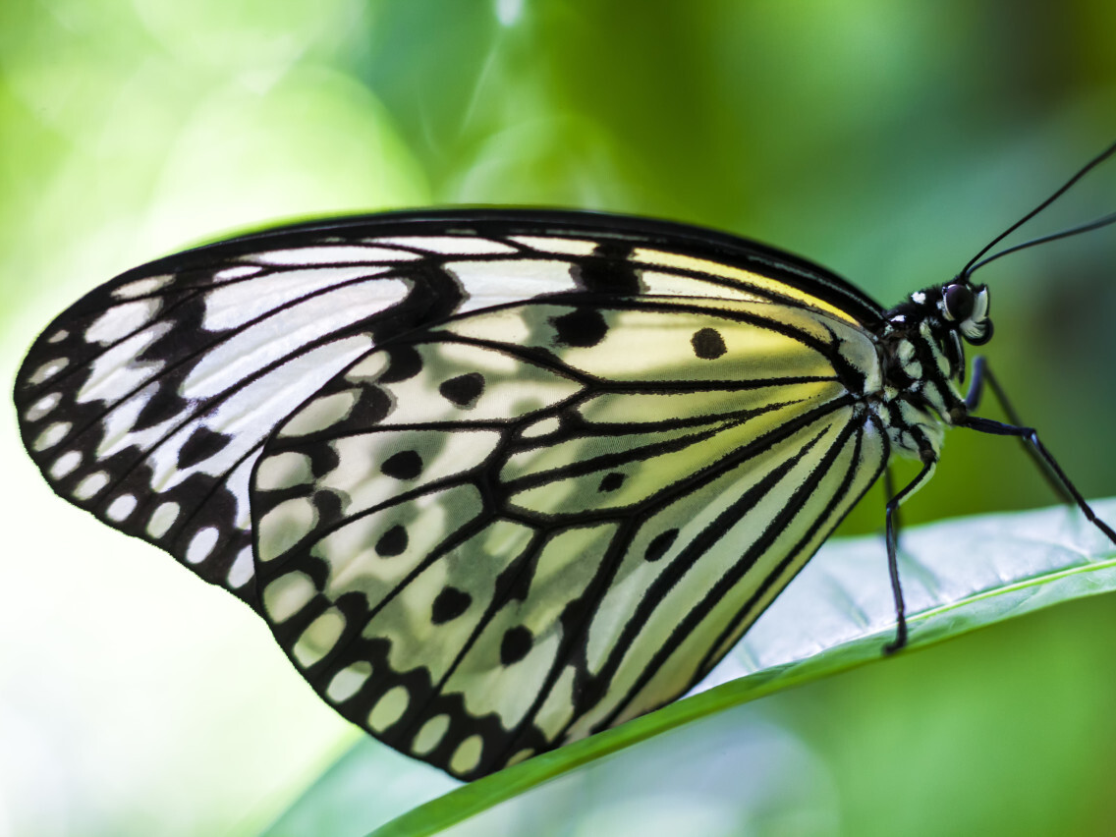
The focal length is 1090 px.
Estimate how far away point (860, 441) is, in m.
0.07
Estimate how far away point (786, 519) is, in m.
0.07
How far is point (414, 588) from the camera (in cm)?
7.3
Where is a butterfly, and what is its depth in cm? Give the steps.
Pixel: (507, 452)
Edge pixels: (31, 452), (1035, 434)
Size in pixels = √((1035 − 31)² + (452 − 434)²) = 1004 px
Actual size ≈ 6.6 cm
Distance from the camera = focal length × actual size / size in pixels = 1090 × 6.6 / 1004 = 7.2 cm
